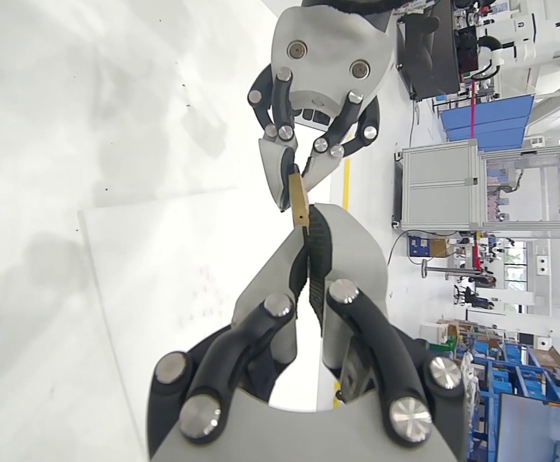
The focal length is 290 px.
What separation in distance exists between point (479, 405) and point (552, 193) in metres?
2.877

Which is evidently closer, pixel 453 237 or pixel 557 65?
pixel 453 237

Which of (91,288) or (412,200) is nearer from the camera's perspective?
(91,288)

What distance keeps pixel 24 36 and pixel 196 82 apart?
6.69 inches

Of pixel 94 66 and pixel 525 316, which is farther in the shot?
pixel 525 316

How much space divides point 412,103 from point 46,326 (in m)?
4.596

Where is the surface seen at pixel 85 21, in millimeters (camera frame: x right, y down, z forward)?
(-182, -196, 252)

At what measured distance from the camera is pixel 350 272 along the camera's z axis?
102mm

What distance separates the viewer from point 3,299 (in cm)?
21.7

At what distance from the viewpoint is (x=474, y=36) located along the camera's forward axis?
2.998 meters

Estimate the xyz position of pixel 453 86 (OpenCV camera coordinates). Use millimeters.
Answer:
(2208, -1824, 3305)

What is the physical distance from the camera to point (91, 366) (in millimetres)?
264

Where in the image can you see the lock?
[297, 201]

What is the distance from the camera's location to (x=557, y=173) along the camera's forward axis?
8.234 ft

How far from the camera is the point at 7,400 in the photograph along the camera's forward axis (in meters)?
0.216

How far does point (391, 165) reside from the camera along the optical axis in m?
3.110

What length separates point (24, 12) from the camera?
216 millimetres

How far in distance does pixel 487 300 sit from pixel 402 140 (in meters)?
5.072
